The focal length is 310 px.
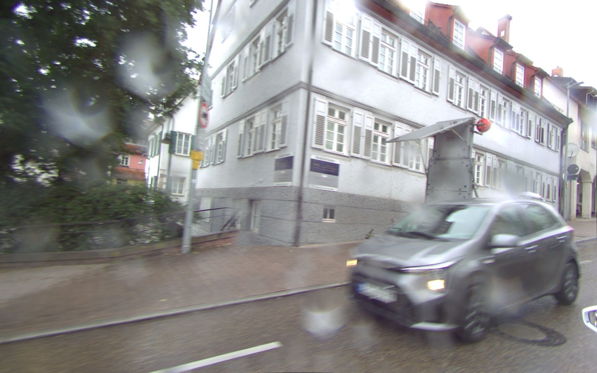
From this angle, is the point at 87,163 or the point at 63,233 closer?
the point at 63,233

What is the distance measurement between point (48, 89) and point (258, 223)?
593 cm

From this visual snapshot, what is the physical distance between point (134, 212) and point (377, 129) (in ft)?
25.0

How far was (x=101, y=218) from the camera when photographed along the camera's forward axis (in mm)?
6878

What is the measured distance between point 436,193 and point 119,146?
9.25 metres

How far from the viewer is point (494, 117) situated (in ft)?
46.7

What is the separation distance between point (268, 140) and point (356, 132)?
9.25 ft

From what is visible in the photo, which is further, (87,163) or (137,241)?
(87,163)

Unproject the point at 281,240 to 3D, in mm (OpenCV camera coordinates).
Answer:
(-536, 1362, 8372)

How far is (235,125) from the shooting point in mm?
12208

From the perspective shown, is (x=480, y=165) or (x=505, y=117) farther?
(x=505, y=117)

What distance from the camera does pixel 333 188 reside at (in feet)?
29.7

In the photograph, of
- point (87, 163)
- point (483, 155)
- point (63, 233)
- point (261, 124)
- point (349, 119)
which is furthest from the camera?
point (483, 155)

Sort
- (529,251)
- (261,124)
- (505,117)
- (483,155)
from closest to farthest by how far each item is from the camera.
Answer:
(529,251) → (261,124) → (483,155) → (505,117)

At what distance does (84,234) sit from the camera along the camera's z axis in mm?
7047

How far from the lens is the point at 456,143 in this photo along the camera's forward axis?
27.0 ft

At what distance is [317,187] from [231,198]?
4523 millimetres

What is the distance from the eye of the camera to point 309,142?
853cm

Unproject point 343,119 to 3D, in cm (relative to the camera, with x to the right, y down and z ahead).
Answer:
(130, -206, 942)

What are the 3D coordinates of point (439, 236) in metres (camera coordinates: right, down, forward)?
(1.68, 0.56, 3.71)

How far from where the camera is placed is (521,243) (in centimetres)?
359

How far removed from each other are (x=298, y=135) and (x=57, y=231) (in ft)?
20.1

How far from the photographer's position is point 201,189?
1531 centimetres
